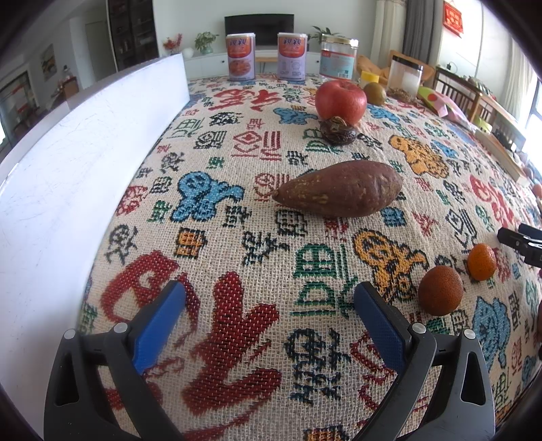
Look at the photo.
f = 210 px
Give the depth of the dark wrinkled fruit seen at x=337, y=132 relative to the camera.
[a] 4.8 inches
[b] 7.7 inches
[b]
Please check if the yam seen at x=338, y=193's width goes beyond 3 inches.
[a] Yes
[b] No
[b]
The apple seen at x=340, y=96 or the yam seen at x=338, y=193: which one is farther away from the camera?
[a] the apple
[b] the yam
[a]
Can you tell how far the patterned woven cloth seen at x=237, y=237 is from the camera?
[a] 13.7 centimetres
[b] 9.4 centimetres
[a]
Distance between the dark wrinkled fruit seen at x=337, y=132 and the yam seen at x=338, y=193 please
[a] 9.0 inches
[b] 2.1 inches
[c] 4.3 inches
[c]
